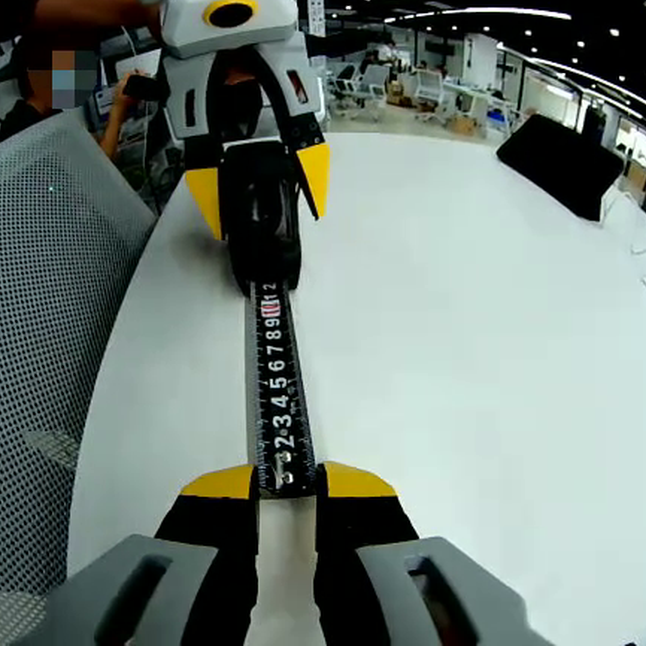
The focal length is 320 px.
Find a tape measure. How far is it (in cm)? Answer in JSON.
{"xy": [282, 430], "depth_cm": 13.0}
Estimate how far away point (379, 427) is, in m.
0.137
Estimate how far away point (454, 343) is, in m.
0.168
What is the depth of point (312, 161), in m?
0.181
